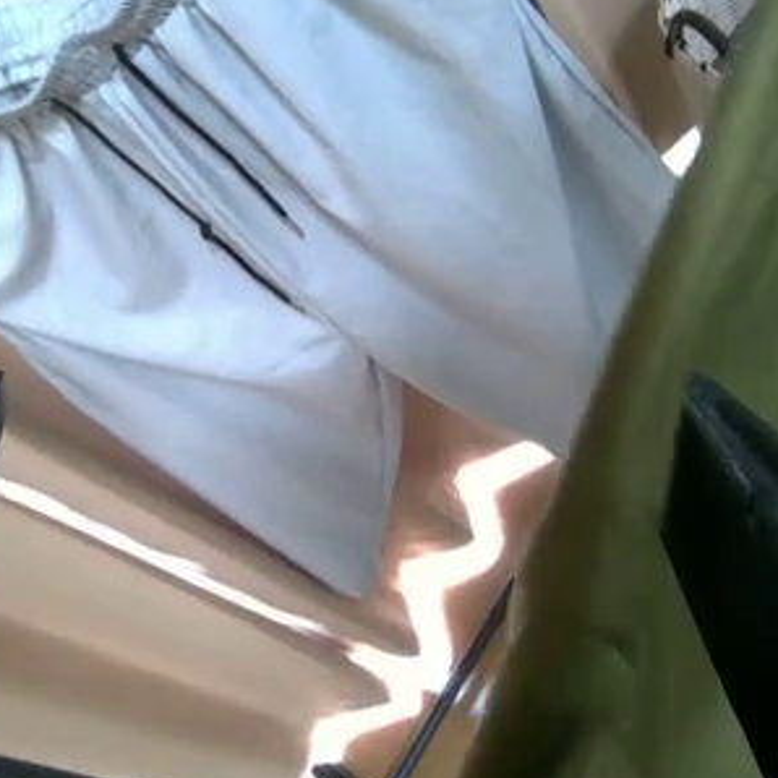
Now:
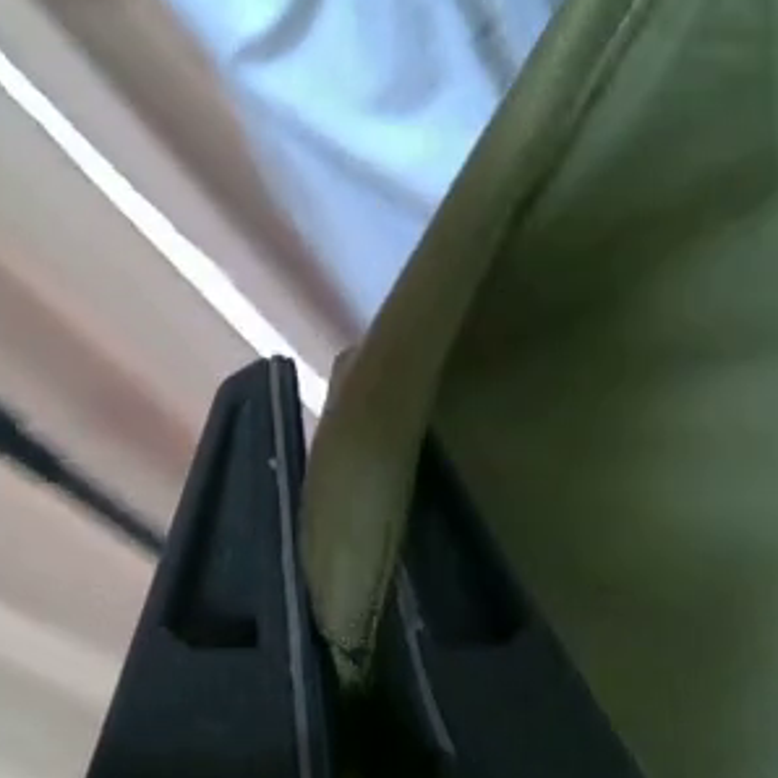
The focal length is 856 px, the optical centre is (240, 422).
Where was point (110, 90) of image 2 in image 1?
out of view
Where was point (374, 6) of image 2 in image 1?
[103, 228]
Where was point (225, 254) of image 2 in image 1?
[34, 470]
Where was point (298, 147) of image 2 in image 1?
[74, 358]
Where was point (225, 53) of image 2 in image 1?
out of view
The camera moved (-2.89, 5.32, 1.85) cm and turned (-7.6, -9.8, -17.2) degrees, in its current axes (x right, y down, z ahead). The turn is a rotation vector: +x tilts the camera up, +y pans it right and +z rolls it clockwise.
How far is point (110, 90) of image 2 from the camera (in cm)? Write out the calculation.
In image 1: out of view, so can't triangulate
Depth by eye ≈ 61.8 cm
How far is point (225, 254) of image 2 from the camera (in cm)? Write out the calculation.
In image 1: (34, 470)
Lens distortion: small
Corrected for the turn = (34, 470) rotated by (7.6, 9.8, 17.2) degrees = (194, 318)
Parallax in y = 318 - 254 = 64 px
Pixels from centre = 318 - 422 = -104 px
Depth = (focal length × move down - pixels from centre × move ahead) / parallax = (856 × 5.32 - (-104) × 1.85) / 64 = (4553.92 - (-192.4)) / 64 = 4746.32 / 64 = 74.2 cm
